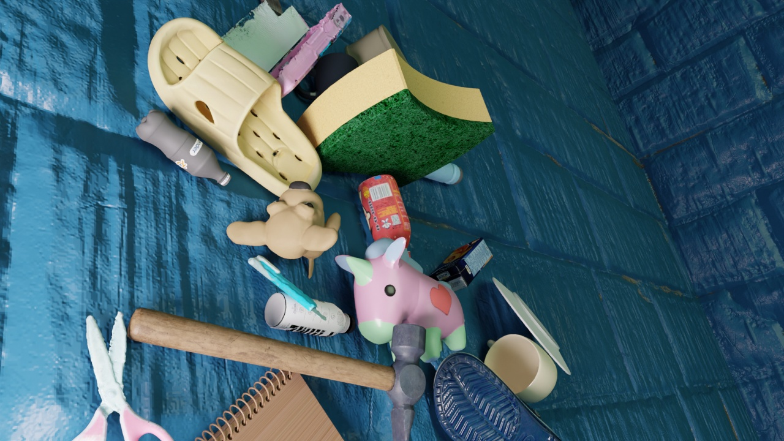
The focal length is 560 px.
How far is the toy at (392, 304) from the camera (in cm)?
76.4
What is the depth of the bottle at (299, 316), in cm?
65.7
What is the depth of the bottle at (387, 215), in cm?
82.9
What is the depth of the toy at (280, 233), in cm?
66.9
